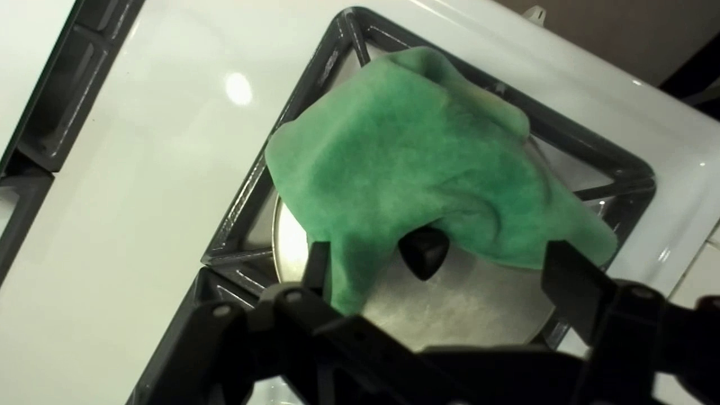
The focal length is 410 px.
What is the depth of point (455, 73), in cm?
22.0
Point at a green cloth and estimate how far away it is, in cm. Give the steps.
Position in the image: (405, 152)
Edges: (308, 243), (533, 141)
Size in pixels = sqrt((533 - 308)**2 + (243 - 141)**2) = 247 px
Real size ~ 11.9 cm
Depth = focal length * real size / size in pixels = 410 * 11.9 / 247 = 19.8 cm
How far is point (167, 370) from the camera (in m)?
0.09
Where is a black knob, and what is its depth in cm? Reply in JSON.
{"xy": [424, 254], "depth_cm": 18.0}
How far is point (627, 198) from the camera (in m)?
0.29
